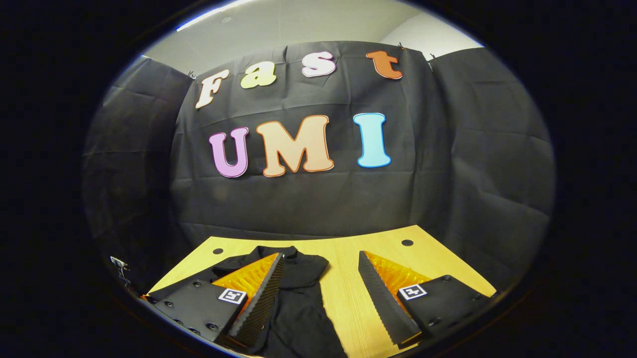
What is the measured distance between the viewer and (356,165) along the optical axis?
2.135 feet

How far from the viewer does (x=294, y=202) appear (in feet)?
2.369

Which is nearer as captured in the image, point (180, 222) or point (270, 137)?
point (270, 137)

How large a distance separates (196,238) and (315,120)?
1084mm

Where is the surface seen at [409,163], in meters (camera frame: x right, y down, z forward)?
(0.415, -0.154, 0.622)

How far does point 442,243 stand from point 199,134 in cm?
143.1

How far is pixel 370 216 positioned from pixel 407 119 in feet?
1.735

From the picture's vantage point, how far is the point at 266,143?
25.58 inches

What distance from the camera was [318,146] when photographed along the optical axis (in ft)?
2.093

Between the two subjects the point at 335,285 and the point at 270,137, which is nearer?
the point at 335,285

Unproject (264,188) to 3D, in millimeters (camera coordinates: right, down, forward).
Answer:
(-230, -32, 716)

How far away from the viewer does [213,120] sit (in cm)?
63.2

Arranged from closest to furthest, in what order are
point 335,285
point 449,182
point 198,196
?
1. point 335,285
2. point 449,182
3. point 198,196

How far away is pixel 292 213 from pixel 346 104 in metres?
0.589

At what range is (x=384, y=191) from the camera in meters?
0.669

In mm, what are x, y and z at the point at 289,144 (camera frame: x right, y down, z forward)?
(-105, -237, 644)

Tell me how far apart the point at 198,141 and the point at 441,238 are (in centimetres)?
140.7

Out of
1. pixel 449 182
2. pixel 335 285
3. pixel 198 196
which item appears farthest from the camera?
pixel 198 196

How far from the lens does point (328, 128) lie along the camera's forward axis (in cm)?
61.4

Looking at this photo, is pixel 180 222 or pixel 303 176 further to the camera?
pixel 180 222

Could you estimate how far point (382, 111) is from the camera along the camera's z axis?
0.569 metres

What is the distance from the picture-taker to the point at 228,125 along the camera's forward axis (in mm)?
636

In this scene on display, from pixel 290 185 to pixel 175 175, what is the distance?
0.768 m
